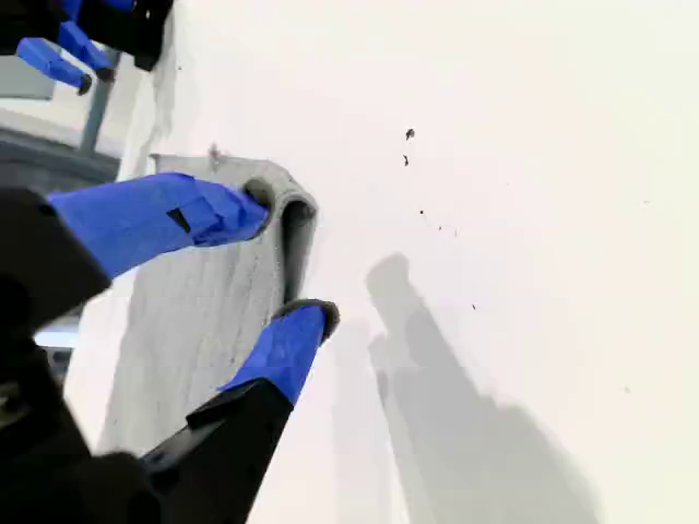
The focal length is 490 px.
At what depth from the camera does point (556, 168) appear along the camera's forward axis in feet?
0.392

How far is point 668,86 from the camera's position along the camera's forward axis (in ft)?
0.335

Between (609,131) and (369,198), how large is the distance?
0.263 feet

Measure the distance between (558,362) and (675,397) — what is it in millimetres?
24

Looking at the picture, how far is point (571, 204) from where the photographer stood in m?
0.115

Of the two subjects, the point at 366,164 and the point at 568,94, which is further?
the point at 366,164

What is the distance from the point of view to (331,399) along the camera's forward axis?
0.175 metres

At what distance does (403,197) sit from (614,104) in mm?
65

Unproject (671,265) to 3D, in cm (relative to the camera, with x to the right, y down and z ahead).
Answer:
(6.3, 0.1, 9.8)

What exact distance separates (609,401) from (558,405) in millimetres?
12

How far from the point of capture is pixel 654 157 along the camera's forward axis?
10.3cm

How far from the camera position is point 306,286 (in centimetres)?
20.0

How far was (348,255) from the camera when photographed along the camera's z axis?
0.583 ft

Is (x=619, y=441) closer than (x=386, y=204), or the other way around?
(x=619, y=441)

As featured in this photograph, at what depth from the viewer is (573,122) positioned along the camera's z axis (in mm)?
117

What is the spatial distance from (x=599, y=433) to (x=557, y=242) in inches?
1.69

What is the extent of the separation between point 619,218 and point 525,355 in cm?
3.8

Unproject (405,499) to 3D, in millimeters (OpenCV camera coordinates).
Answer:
(15, 70, 145)

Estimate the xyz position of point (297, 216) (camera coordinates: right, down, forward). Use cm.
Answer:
(-2.4, -1.9, 21.0)

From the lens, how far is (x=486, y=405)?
0.126 m
